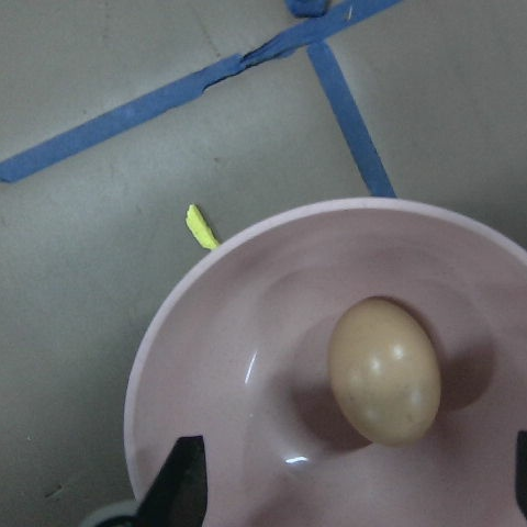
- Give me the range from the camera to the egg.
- Depth: 18.7 cm.
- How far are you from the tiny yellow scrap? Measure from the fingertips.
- Estimated at 11.0 cm.
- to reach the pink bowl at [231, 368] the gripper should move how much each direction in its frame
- 4.8 cm to the left, 1.1 cm up and 4.7 cm forward from the fingertips.
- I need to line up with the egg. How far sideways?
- About 1.1 cm to the right.
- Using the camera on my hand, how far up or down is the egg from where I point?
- Shift 2.0 cm up to line up.
